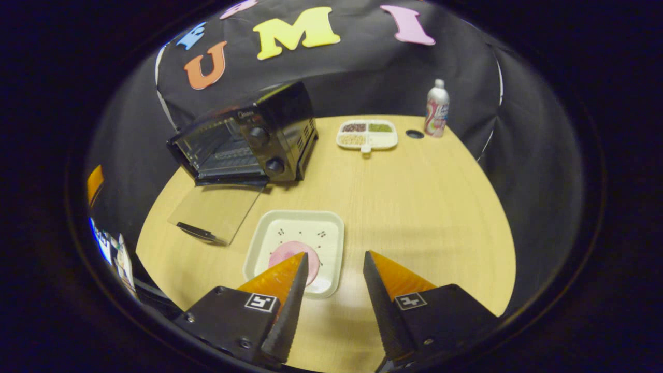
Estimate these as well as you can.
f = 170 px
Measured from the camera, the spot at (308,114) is 371 millimetres away.
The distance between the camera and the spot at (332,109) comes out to 578 millimetres.
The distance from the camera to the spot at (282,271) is 107 millimetres.
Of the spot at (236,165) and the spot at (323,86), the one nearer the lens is the spot at (236,165).
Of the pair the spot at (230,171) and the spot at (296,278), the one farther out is the spot at (230,171).
